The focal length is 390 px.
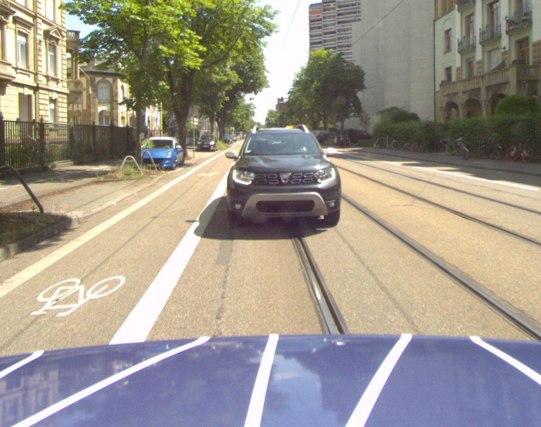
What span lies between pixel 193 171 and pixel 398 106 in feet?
132

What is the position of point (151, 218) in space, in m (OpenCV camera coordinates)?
(-2.47, 0.06, 8.29)

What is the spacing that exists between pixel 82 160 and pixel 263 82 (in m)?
30.8

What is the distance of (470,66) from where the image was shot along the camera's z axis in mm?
30087

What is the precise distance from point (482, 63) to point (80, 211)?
2963cm

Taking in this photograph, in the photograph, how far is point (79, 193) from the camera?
11.7 m

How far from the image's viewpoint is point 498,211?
7.97m

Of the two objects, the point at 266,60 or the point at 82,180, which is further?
the point at 266,60

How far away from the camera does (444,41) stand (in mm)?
33861

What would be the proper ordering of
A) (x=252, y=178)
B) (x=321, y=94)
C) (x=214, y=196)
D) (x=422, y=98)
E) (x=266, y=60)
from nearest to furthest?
(x=252, y=178) < (x=214, y=196) < (x=422, y=98) < (x=266, y=60) < (x=321, y=94)

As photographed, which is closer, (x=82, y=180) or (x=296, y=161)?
(x=296, y=161)

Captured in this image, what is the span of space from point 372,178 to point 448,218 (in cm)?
594

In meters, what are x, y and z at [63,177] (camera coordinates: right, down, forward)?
(-7.59, -1.36, 14.41)

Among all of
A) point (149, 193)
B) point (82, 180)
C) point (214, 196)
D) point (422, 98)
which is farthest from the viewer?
point (422, 98)

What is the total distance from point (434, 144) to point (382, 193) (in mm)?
18083

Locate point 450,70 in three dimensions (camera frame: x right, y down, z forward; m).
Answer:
(16.57, -13.10, 34.09)

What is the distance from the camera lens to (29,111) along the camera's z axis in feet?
81.3

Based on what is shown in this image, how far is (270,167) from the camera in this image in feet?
20.3

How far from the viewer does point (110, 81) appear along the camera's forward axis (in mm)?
39178

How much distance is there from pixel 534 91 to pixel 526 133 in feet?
24.2

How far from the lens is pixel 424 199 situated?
9.33 metres

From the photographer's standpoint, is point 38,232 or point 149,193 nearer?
point 38,232

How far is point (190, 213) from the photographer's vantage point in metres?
8.46
